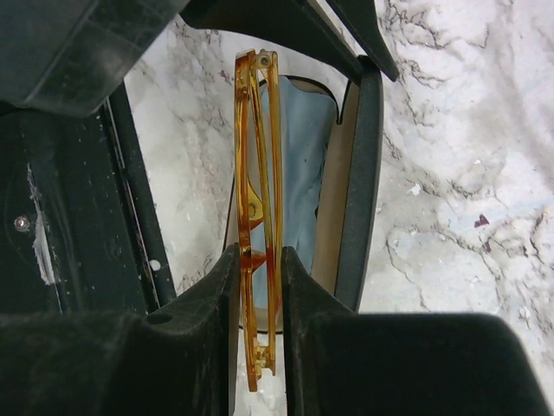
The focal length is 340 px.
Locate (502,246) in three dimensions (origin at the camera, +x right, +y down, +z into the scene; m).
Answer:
(0.142, 0.023, 0.215)

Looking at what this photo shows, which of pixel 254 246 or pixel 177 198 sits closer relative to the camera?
pixel 254 246

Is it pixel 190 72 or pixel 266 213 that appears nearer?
pixel 266 213

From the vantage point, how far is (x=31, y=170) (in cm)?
25.1

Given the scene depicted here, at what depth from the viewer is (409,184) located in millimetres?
224

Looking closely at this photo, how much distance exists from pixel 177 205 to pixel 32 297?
124 mm

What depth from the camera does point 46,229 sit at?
0.247m

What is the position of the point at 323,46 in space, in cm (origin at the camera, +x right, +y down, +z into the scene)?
(1.7, -6.3, 13.1)

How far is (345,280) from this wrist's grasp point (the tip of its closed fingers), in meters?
0.037

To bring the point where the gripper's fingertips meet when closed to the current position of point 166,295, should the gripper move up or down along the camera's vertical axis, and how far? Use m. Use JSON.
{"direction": "down", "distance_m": 0.040}

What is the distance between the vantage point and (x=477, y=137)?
0.222 meters

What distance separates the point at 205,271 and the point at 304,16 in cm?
17.1

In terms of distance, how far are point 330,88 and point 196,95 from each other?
9.6 centimetres

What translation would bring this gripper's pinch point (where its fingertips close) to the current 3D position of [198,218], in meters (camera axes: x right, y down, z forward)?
(-0.051, -0.014, 0.088)

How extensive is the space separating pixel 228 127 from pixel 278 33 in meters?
0.132

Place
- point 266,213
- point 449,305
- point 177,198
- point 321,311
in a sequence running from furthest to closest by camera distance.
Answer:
point 177,198 → point 449,305 → point 266,213 → point 321,311

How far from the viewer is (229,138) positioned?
0.240 metres

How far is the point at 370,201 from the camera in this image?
0.149 meters

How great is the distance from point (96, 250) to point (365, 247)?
19.6 centimetres

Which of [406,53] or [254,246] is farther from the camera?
[406,53]

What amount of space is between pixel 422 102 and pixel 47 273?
0.291 metres

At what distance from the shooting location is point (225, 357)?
0.246 feet

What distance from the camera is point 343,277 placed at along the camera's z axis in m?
0.150

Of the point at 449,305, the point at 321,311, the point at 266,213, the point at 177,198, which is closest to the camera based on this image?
the point at 321,311

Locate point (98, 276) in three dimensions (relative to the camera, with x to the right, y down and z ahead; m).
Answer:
(-0.131, 0.048, 0.242)

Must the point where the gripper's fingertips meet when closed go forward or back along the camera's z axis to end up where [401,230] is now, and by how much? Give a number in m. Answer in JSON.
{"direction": "forward", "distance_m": 0.073}

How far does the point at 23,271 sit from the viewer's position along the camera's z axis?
24.4cm
